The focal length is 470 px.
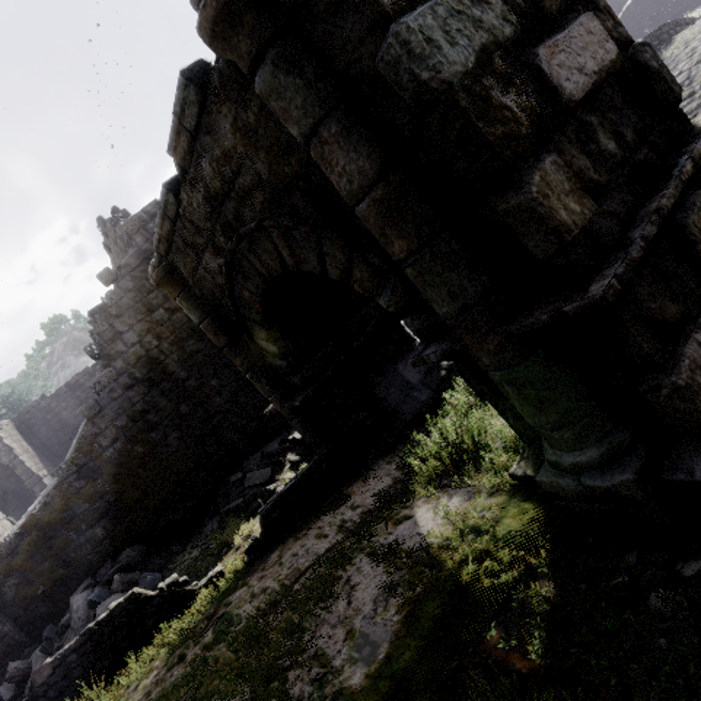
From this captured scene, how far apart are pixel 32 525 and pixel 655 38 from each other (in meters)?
23.9

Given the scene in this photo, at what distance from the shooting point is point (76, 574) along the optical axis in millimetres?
11212

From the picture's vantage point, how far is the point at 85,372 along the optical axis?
95.8 ft

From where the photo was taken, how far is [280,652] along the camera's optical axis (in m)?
4.68

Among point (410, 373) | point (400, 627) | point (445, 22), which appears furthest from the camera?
point (410, 373)

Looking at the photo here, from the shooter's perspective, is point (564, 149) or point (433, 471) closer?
point (564, 149)

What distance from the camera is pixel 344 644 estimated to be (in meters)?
4.47

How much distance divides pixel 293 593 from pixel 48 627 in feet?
27.4

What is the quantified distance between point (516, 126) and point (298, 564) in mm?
5895

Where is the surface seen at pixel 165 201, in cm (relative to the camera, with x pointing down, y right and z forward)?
(-215, -270, 671)

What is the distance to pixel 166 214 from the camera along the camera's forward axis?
7.06 meters

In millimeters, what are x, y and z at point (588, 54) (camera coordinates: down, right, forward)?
(-2367, 1895, 3936)

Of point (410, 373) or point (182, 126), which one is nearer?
point (182, 126)

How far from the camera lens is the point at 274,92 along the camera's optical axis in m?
3.69

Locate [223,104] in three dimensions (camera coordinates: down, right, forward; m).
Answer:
(-2.42, -1.26, 4.61)

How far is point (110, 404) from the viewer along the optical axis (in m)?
12.1

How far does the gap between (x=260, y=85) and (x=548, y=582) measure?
16.4 feet

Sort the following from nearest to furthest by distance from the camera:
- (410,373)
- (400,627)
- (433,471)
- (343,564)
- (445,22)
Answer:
(445,22), (400,627), (343,564), (433,471), (410,373)

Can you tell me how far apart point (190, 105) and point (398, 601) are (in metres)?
5.52

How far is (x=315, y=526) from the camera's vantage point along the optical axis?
7305 millimetres

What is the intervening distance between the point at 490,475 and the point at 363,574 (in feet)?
6.45

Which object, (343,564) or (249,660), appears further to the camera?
(343,564)

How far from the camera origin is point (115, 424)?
39.7 ft
